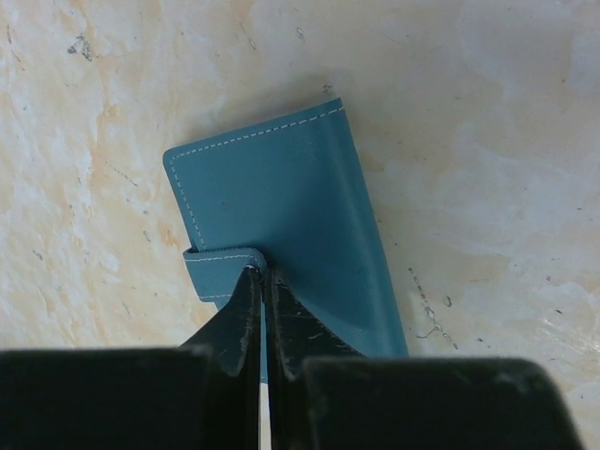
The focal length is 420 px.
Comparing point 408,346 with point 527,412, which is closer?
point 527,412

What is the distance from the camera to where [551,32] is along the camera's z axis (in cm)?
9.9

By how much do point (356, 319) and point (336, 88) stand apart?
0.08 metres

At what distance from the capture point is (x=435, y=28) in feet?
0.36

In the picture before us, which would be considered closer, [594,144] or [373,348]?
[594,144]

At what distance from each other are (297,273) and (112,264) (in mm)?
128

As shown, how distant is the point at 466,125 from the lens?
115mm

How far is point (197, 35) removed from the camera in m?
0.14

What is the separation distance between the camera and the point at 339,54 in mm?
122

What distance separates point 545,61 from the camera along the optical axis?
0.10 m

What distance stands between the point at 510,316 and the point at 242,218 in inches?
3.60

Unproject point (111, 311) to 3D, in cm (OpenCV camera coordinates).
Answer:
(-11.4, 5.2, 24.3)

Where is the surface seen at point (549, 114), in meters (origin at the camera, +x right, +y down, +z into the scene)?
(0.061, -0.027, 0.106)

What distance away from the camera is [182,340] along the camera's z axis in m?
0.22

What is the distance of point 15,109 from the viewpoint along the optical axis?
0.21 metres

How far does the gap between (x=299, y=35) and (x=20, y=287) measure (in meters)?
0.29

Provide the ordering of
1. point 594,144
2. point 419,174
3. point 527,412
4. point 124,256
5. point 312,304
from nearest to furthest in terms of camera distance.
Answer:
point 527,412 < point 594,144 < point 419,174 < point 312,304 < point 124,256

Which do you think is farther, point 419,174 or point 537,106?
point 419,174

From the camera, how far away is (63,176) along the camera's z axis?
211 millimetres

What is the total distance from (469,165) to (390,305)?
52mm

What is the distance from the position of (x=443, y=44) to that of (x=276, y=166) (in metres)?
0.06

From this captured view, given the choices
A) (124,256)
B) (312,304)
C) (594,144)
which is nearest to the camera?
(594,144)

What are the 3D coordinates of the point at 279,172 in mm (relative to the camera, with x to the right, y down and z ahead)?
(-7, -17, 133)
